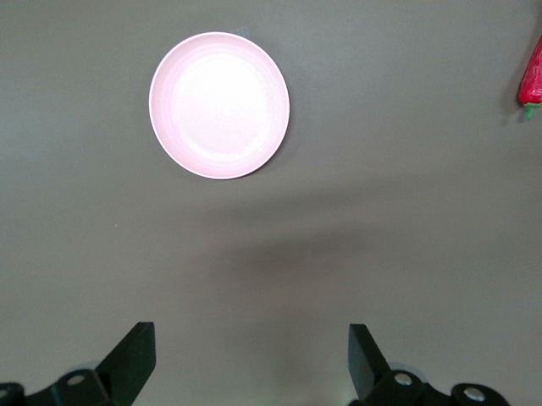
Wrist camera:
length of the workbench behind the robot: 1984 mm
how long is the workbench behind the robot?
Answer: 1984 mm
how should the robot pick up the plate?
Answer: grip it gently by the rim and keep it level as it lifts.
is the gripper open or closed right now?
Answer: it's open, with the two black fingers spread wide apart.
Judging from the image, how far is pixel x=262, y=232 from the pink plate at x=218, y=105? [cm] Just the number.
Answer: 20
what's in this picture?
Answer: a wrist camera view of a plain grey surface with a round pale pink plate, a shiny red pepper-like object partly cut off at the right edge, and two black gripper fingers at the bottom.
